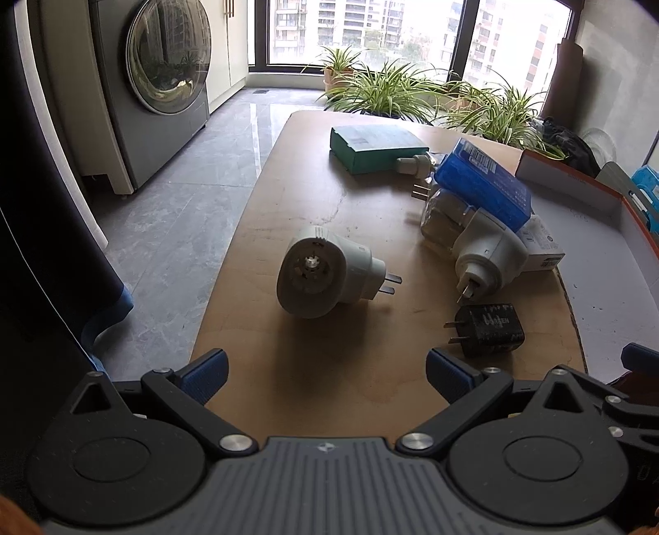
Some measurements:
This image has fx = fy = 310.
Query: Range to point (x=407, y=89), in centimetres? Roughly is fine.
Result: Looks like 108 centimetres.
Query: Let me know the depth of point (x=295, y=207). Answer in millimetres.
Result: That's 278 millimetres.
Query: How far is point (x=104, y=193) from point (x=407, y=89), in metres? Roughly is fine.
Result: Close to 1.26 metres.
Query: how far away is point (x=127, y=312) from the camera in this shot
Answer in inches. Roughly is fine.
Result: I'd say 23 inches.
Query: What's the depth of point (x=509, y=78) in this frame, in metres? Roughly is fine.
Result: That's 1.35 metres.
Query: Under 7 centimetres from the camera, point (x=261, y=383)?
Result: No
